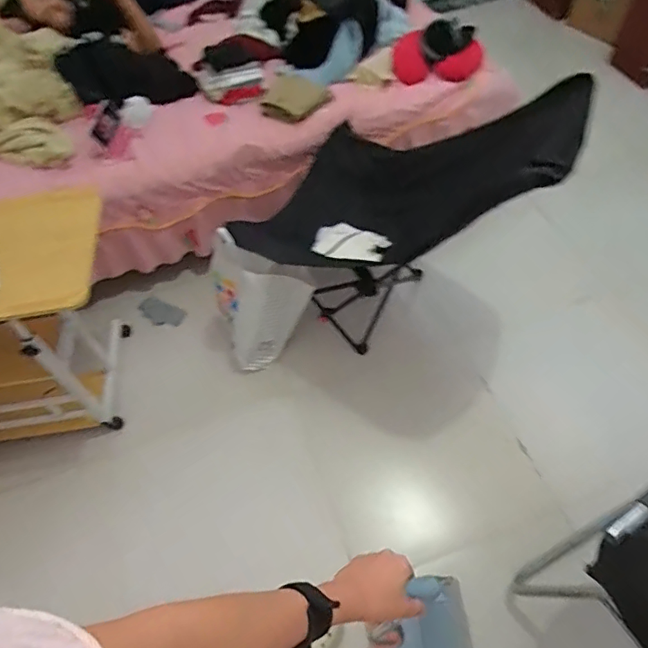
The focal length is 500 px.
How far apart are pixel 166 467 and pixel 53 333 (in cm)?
59.5

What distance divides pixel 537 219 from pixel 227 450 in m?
1.315

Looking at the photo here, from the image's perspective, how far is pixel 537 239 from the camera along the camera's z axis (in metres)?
1.665

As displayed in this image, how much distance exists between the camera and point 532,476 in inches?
58.56

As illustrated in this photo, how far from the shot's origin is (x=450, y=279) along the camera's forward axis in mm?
1679

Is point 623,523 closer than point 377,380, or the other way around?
point 623,523

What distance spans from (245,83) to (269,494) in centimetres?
143.3

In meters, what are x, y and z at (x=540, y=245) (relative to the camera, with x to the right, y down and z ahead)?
(0.721, -0.260, 1.666)

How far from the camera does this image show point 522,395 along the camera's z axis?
159.9 centimetres

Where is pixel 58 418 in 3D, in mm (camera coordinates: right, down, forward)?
(-797, 283, 1507)

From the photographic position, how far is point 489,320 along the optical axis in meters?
1.671

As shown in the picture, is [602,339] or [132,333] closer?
[602,339]

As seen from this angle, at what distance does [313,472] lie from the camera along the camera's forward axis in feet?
5.763

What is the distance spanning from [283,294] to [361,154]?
519mm

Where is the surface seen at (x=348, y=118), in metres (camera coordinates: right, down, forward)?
(0.079, -0.674, 1.645)

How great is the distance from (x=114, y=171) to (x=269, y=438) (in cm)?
102.7

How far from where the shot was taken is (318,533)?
1.678 metres

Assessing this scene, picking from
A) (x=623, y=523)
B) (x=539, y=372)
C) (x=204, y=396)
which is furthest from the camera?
(x=204, y=396)

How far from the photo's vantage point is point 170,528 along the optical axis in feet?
5.540

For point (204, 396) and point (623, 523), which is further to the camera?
point (204, 396)

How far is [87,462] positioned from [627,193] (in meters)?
2.107

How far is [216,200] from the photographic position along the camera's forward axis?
1.766m

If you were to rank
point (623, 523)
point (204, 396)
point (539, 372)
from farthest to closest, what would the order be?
point (204, 396) > point (539, 372) > point (623, 523)
